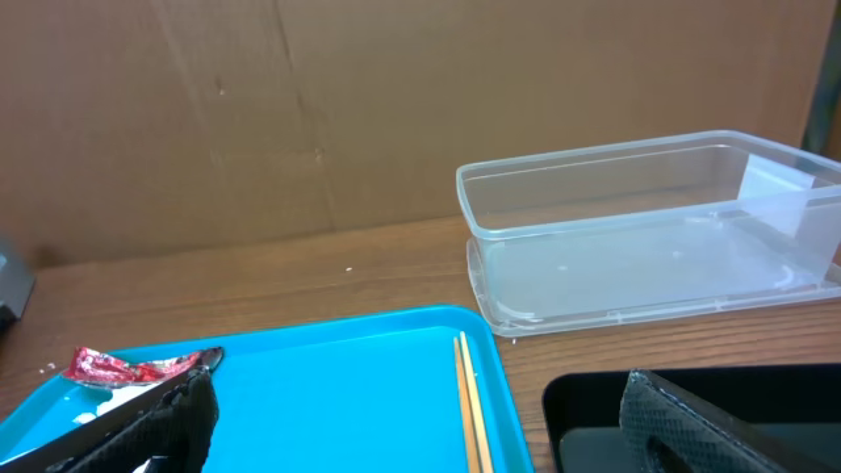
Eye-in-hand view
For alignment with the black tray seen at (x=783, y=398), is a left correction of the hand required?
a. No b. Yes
a
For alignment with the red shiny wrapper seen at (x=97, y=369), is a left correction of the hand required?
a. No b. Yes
b
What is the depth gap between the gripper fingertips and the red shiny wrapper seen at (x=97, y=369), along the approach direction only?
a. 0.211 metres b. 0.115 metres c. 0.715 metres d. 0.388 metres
a
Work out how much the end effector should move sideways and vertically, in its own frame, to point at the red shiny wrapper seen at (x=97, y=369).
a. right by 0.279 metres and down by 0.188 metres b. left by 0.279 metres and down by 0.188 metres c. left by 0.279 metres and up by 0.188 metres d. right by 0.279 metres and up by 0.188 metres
b
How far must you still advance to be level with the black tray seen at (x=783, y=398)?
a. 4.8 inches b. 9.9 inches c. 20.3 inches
a
